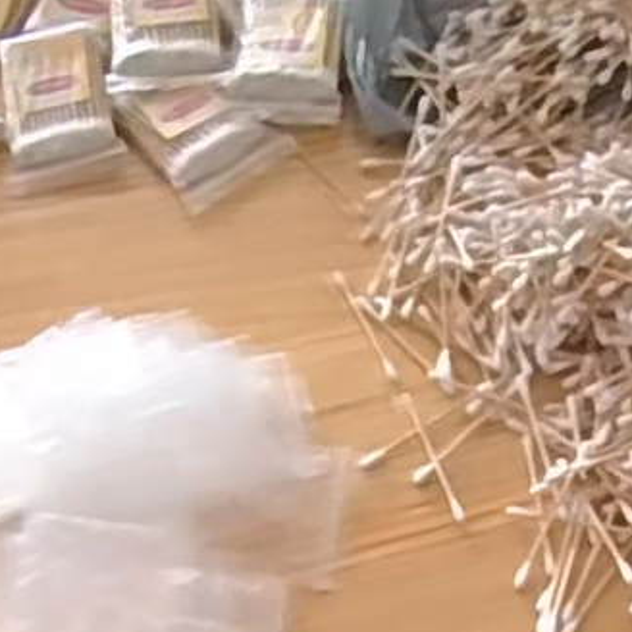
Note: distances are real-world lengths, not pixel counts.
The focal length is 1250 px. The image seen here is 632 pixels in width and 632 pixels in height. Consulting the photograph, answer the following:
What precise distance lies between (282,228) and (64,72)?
0.144m

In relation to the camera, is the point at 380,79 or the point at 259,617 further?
the point at 380,79

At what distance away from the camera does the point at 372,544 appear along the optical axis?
1.732ft

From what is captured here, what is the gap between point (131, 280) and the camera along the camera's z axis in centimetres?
63.3

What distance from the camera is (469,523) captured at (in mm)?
527

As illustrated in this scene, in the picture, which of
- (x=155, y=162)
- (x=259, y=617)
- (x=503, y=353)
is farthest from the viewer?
(x=155, y=162)

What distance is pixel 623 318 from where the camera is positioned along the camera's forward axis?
1.803 ft

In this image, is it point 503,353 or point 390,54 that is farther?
point 390,54

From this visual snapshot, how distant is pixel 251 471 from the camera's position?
534mm

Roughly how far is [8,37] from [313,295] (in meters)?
0.222

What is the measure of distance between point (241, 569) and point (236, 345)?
0.351ft

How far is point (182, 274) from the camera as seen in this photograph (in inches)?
24.79

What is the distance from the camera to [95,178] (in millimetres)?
657

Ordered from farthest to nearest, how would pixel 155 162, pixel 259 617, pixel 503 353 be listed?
pixel 155 162 → pixel 503 353 → pixel 259 617

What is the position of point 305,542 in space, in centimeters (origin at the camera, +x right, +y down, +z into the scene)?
(-0.5, 9.6, 52.5)

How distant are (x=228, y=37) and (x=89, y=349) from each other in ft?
0.695

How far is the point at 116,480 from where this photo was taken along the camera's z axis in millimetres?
518

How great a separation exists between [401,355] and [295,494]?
0.090 metres

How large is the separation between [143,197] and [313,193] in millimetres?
87

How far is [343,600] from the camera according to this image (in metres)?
0.513

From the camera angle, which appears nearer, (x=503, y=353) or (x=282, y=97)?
(x=503, y=353)

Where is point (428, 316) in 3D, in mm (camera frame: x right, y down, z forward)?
(53, 1, 590)

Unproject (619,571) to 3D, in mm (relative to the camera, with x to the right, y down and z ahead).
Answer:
(125, 105, 501)
